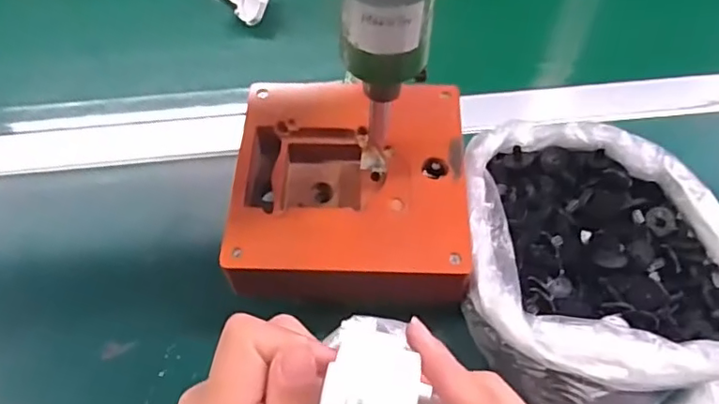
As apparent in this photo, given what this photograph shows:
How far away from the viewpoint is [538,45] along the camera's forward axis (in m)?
1.066

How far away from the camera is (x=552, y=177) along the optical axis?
404 mm

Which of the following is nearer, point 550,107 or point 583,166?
point 583,166

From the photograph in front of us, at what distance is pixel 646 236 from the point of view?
383 mm

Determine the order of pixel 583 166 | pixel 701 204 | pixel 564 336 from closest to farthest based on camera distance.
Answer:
1. pixel 564 336
2. pixel 701 204
3. pixel 583 166

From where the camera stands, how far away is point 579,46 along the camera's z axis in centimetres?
105.0

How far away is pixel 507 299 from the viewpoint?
0.337 metres

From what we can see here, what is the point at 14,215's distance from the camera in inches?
17.85

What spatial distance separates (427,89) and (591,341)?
0.657 ft

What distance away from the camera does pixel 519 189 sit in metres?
0.396

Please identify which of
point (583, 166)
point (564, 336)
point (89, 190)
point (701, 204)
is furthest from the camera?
point (89, 190)

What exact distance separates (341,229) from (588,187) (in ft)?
0.574

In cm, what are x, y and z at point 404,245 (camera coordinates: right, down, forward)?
(2.8, 2.7, 35.5)

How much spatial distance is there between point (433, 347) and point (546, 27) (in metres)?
0.963

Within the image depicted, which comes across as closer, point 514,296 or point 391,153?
point 514,296

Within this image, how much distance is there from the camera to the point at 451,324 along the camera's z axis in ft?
1.260

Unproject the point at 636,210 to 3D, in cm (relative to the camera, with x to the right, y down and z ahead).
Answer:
(18.7, 0.6, 39.2)

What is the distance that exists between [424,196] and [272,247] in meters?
0.102

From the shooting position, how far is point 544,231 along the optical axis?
38.2 centimetres

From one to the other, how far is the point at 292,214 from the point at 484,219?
12.3 centimetres

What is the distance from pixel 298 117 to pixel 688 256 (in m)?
0.273

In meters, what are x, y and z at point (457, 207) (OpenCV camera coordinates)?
(0.062, 0.004, 0.364)

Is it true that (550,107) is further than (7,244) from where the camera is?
Yes
